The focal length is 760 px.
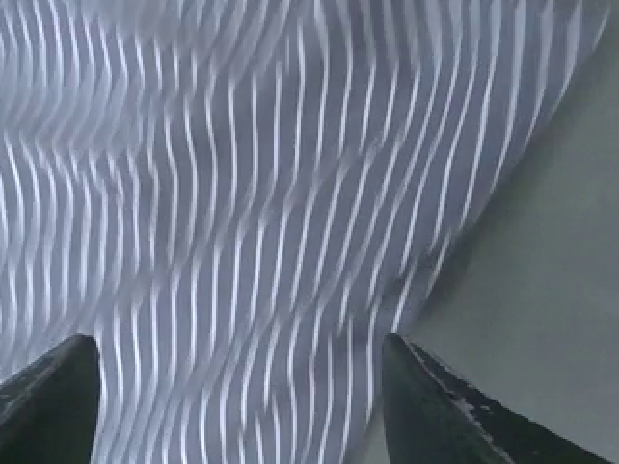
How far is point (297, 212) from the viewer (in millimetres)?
232

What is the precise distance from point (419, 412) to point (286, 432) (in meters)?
0.137

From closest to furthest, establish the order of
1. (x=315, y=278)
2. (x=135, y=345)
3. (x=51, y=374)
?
1. (x=51, y=374)
2. (x=315, y=278)
3. (x=135, y=345)

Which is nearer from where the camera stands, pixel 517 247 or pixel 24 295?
pixel 517 247

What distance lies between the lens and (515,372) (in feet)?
0.724

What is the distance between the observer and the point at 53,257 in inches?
10.20

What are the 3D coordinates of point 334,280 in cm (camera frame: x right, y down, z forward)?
(0.7, 1.5, 23.2)

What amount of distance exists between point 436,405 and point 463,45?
0.133 m

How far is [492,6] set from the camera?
209 millimetres

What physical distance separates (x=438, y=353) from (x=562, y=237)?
0.048 meters

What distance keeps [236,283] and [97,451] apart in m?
0.083

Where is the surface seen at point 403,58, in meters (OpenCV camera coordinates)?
(0.027, -0.049, 0.218)

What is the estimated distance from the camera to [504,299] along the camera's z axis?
0.219 metres

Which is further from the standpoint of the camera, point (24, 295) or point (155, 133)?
point (24, 295)

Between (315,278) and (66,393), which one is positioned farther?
(315,278)

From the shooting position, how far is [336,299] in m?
0.233

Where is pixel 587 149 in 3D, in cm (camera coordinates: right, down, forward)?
(7.4, -2.2, 20.7)

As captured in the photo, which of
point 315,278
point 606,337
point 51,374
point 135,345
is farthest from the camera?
point 135,345

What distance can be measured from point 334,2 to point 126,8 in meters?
0.068

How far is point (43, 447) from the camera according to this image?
103 millimetres

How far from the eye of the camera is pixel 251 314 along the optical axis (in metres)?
0.241

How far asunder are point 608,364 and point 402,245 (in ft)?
0.215

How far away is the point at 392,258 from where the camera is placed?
0.741ft
